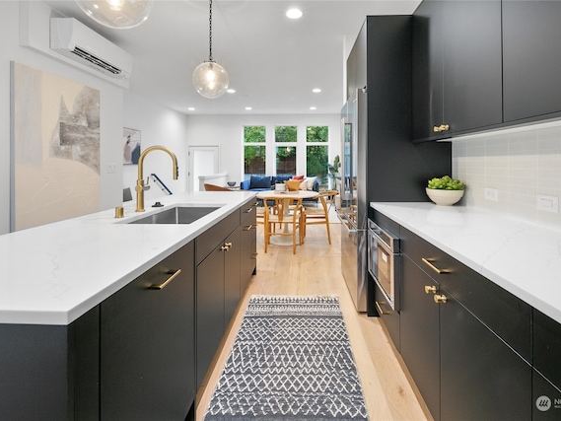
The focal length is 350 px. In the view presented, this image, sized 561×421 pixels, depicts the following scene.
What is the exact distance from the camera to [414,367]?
157cm

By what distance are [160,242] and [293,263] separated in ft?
9.92

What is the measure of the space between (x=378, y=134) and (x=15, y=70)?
3.27 meters

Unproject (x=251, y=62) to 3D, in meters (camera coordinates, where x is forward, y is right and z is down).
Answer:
(5.20, -0.42, -2.19)

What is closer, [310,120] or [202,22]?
[202,22]

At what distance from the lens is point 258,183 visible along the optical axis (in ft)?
33.2

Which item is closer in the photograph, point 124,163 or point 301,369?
point 301,369

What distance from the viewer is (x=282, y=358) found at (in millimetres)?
2030

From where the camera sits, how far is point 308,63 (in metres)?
5.17

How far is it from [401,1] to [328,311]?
2.90m

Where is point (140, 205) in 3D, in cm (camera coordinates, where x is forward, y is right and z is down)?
(207, -81, -3)

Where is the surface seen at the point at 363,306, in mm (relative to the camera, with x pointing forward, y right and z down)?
(2601, 623, 717)

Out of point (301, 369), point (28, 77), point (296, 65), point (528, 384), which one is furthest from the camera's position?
point (296, 65)

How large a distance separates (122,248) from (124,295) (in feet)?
0.94

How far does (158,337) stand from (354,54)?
271cm

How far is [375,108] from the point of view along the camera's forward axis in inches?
94.6

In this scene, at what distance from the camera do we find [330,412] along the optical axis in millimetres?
1557

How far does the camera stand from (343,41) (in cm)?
427

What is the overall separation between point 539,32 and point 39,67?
415 cm

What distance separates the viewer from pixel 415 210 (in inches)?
81.3

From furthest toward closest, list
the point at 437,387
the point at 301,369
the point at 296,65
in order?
the point at 296,65, the point at 301,369, the point at 437,387

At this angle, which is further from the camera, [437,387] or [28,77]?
[28,77]

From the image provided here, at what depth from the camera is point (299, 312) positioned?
2701mm
